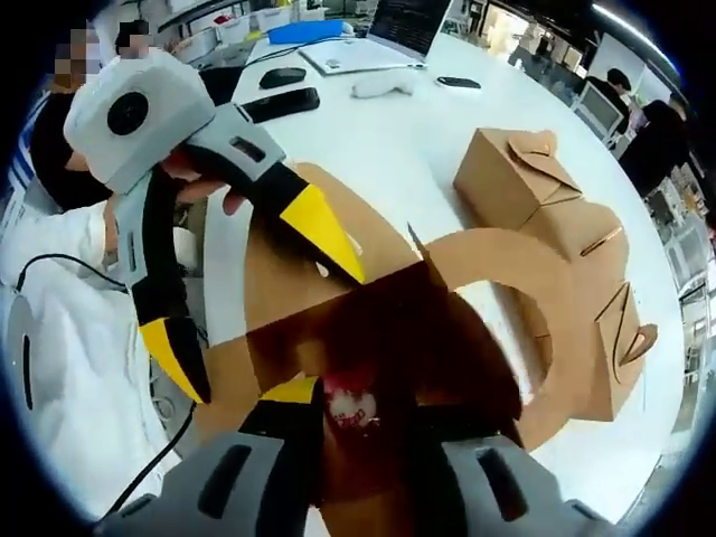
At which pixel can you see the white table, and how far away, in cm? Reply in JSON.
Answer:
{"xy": [392, 122], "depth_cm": 28.5}

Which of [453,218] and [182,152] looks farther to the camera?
[453,218]

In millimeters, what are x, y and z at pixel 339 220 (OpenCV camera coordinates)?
(-12, -26, 120)

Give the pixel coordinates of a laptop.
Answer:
(408, 17)

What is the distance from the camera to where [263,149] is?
3.78 inches

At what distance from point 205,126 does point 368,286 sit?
0.12 m

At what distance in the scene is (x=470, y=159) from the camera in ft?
0.65

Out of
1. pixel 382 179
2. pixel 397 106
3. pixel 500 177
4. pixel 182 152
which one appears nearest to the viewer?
pixel 182 152

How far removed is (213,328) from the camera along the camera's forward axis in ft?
0.58

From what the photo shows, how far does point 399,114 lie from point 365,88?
0.08 meters

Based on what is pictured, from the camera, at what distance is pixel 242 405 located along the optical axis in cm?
8.9

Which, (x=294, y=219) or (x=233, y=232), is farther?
(x=233, y=232)

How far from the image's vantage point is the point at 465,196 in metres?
0.23

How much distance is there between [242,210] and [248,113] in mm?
216

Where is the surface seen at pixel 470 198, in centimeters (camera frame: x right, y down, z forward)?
(11.3, -7.6, 22.3)

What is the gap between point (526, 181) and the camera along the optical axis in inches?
5.64

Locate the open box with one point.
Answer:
[448,301]

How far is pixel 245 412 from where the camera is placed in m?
0.09

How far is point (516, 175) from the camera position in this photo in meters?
0.15

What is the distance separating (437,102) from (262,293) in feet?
1.36
